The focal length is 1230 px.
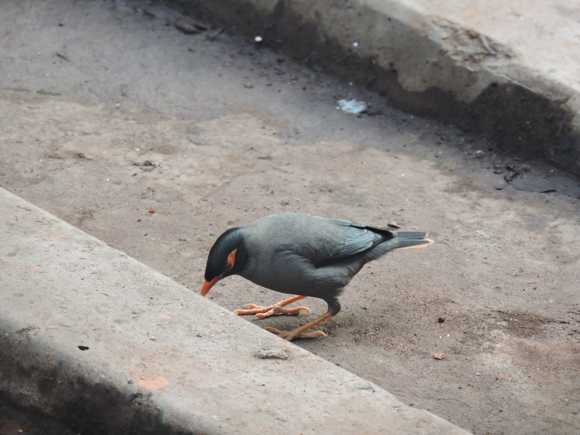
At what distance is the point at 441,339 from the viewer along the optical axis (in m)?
7.48

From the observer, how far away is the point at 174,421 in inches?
190

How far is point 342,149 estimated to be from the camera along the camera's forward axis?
11539mm

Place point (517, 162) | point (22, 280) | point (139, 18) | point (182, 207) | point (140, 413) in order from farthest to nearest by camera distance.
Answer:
point (139, 18), point (517, 162), point (182, 207), point (22, 280), point (140, 413)

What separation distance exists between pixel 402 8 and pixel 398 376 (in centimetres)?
629

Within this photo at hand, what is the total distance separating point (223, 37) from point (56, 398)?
386 inches

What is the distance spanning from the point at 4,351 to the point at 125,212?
152 inches

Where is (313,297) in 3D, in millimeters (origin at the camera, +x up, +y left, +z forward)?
(-574, -167, 8742)

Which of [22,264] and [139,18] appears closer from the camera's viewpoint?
[22,264]

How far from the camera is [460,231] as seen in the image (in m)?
9.60

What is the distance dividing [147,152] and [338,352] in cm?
416

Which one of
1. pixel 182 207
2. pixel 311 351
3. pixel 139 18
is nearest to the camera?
pixel 311 351

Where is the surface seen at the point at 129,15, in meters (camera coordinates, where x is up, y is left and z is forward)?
(2.48, 1.97, 15.05)

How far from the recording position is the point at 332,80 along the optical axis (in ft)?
44.4

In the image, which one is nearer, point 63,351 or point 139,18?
point 63,351

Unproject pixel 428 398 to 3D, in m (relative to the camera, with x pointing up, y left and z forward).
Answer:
(-0.94, -0.72, 6.34)

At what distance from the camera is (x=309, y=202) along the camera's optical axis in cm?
991

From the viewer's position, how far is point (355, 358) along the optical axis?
6.94 metres

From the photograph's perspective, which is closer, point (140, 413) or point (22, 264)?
point (140, 413)

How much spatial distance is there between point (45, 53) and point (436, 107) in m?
4.25

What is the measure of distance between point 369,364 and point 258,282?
83 cm

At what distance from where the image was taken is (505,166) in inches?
440

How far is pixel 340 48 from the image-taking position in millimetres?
13211
